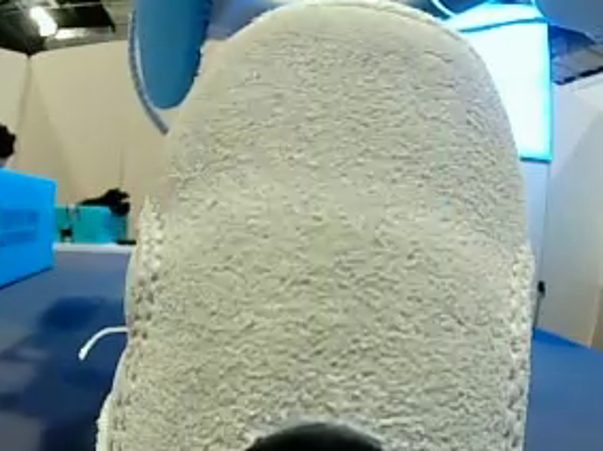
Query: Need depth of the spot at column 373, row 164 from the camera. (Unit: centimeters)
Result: 8.0 centimeters
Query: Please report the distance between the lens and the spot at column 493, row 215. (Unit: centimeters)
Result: 8.1 centimeters
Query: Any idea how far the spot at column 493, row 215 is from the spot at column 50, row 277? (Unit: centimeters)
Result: 60.9 centimeters
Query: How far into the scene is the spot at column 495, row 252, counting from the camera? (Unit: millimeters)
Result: 79 millimeters
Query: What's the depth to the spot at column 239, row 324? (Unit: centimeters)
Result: 7.1 centimeters
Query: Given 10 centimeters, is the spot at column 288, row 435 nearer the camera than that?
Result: yes
